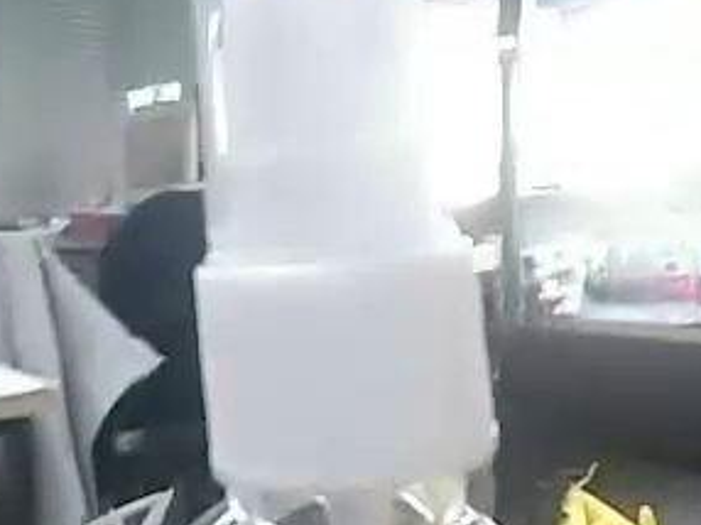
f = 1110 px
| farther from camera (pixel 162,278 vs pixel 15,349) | Pixel 162,278. |
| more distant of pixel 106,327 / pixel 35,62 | Pixel 35,62. |
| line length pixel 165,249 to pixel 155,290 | 0.07 m. |
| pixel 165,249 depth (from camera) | 1.76 m. |
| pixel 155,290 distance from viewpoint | 1.75 m. |
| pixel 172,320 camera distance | 1.73 m. |
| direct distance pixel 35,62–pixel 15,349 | 1.10 m. |
